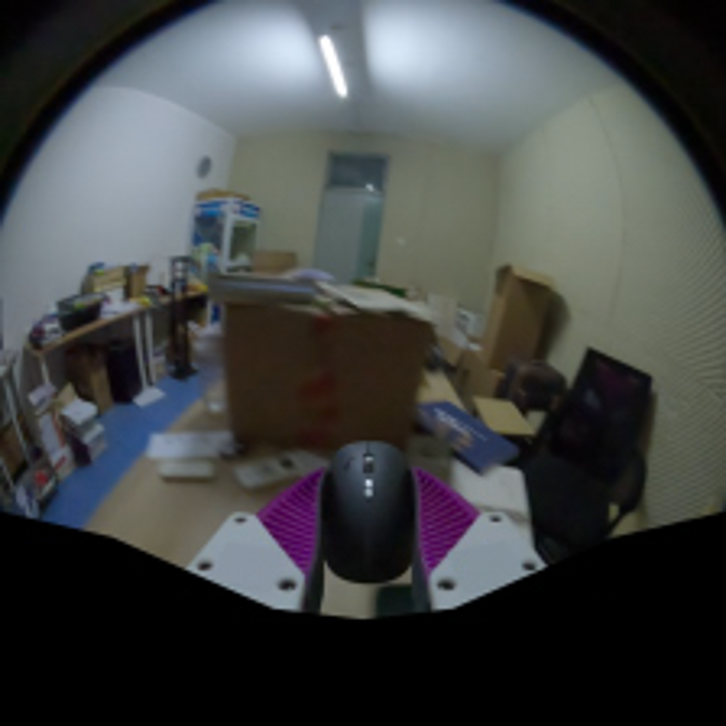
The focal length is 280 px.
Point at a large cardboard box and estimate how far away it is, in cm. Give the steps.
Pixel: (306, 377)
Edge pixels: (228, 377), (419, 377)
Apparent size = 419 - 228 = 191 px
Real size ≈ 38.7 cm
Depth = focal length × real size / apparent size = 280 × 38.7 / 191 = 56.7 cm
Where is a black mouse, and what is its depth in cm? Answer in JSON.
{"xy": [367, 503], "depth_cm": 12.1}
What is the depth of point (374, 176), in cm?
320.2
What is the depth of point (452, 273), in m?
3.490
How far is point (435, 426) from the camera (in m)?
0.683
